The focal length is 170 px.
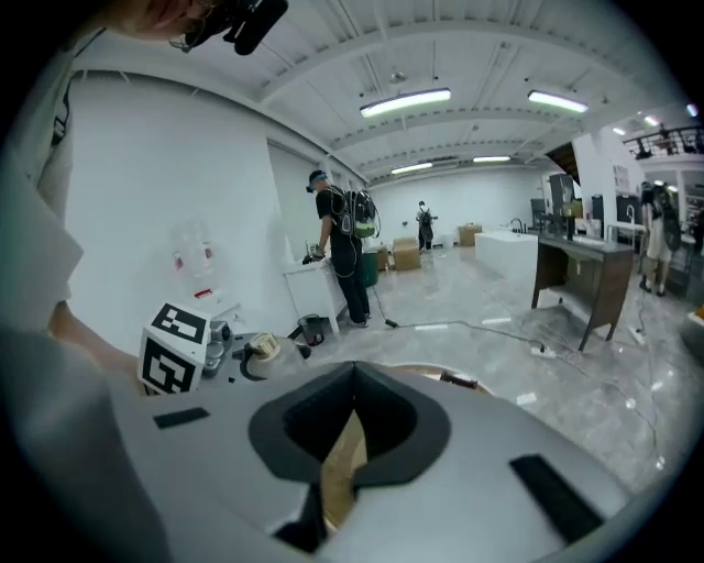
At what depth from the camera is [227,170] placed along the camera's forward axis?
1.196 meters

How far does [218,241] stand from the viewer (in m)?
1.154

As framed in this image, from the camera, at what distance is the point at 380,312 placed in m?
2.138

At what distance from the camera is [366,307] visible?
80.52 inches

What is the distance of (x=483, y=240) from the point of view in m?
2.880

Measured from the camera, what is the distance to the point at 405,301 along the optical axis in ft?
7.516

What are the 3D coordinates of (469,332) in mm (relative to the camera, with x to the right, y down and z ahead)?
(1079, 479, 1338)

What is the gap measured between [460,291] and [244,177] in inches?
119.63

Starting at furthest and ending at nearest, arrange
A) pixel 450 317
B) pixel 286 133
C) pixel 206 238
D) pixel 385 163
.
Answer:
1. pixel 385 163
2. pixel 286 133
3. pixel 450 317
4. pixel 206 238

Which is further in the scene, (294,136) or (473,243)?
(473,243)

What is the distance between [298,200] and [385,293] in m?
2.062

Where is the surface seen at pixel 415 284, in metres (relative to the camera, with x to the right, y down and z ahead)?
(1.091, 0.050, 2.841)

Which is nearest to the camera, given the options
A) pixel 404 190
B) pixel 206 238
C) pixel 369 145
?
pixel 206 238

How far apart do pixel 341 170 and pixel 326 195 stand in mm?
3144

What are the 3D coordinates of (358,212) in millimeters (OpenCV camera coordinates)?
(42, -639, 1480)

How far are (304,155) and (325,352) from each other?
3238mm

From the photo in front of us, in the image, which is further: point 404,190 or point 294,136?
point 404,190

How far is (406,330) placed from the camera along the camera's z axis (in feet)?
5.412

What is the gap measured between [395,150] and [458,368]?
4916 millimetres

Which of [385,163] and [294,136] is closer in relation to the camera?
[294,136]

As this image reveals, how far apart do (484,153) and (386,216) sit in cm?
379.0

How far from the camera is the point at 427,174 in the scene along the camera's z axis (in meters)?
4.498

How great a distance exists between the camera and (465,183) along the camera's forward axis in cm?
437.0
